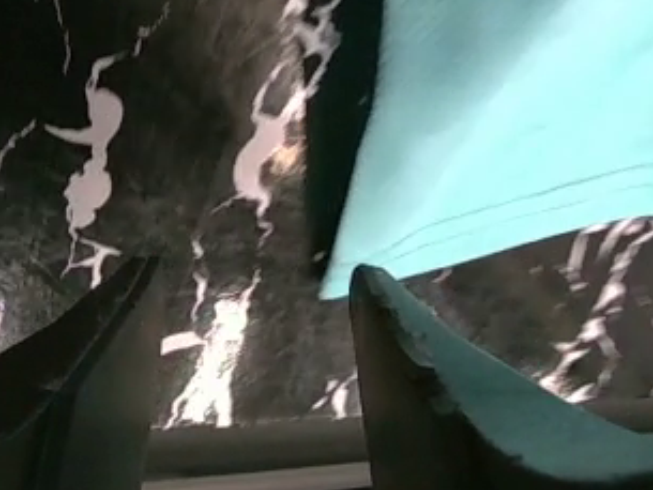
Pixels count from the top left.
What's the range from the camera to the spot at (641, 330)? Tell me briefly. 26.9 cm, roughly.
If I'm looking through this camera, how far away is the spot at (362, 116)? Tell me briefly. 17.0 cm or so.
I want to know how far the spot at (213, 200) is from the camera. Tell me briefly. Estimated at 16.6 cm.
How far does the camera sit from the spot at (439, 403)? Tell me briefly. Around 8.8 cm.
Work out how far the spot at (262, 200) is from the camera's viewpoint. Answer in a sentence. I'd estimate 17.2 cm.
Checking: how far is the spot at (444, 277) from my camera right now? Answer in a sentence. The camera is 21.2 cm from the spot at (444, 277).
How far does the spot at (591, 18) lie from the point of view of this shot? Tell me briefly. 17.0 cm or so.
